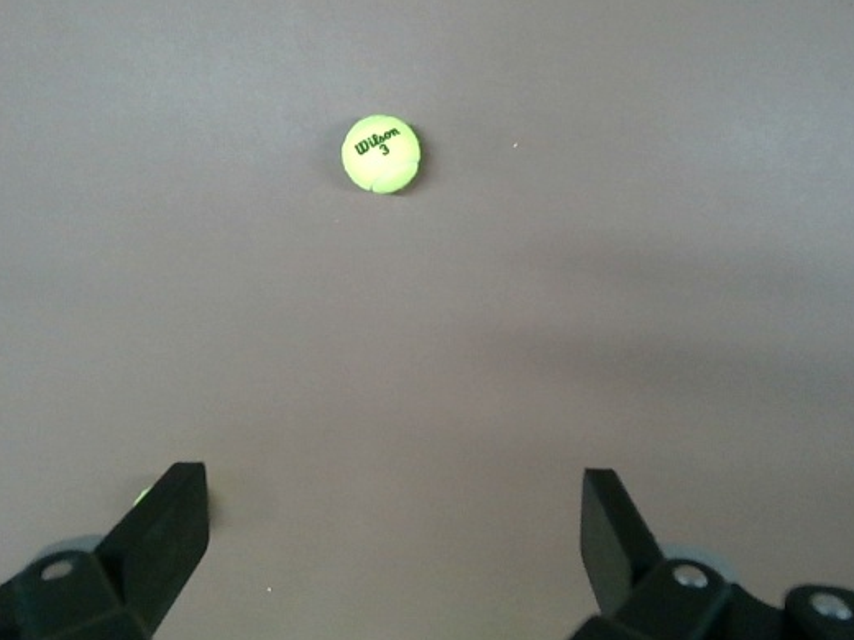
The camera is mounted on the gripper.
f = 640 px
<question>To aim at the tennis ball at 381,148, must I shift up or down in what my camera sees? Tell me briefly.</question>
<answer>Up from the camera's view.</answer>
<question>How far forward, along the gripper's axis, is the tennis ball at 381,148 from the tips of the jaws? Tell me briefly.</question>
<answer>Roughly 0.390 m.</answer>
<question>Must the jaws be moved left so they line up with the tennis ball at 381,148?</question>
<answer>yes</answer>
